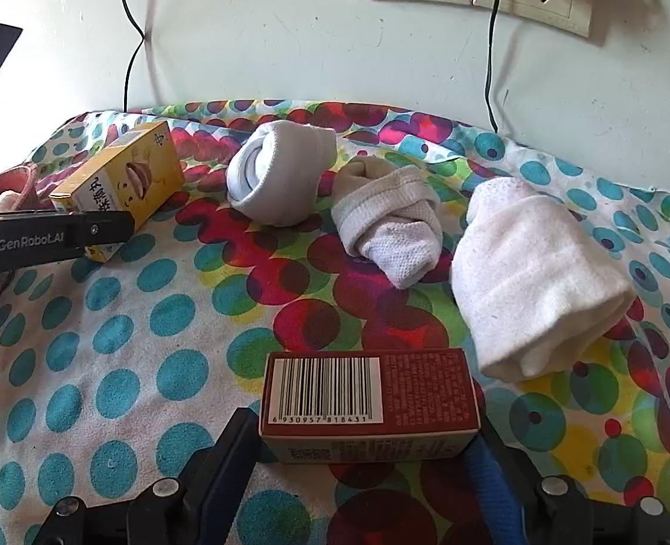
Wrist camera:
Operator: Camera-to-spot at pixel (599, 320) range?
Robot: ~0.099 m.
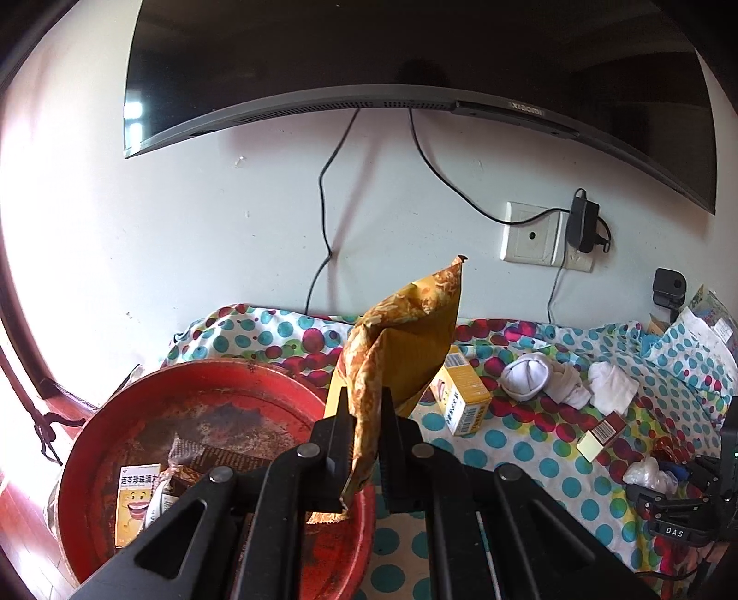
Operator: Camera-to-spot at pixel (289, 106) range?
Robot: ~0.218 m.
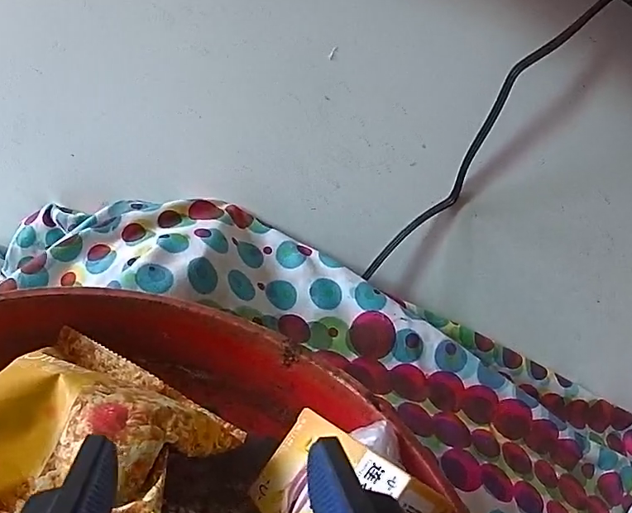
Operator: Camera-to-spot at pixel (283, 254) range?
Robot: ~0.392 m.
